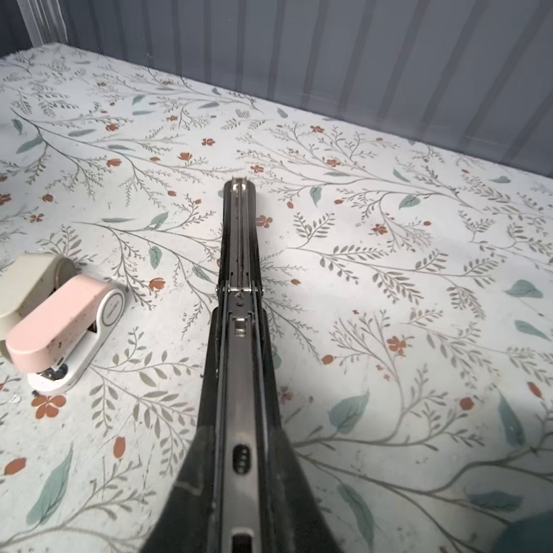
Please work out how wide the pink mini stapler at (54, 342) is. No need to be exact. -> ~4 centimeters
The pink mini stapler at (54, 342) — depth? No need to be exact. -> ~16 centimeters
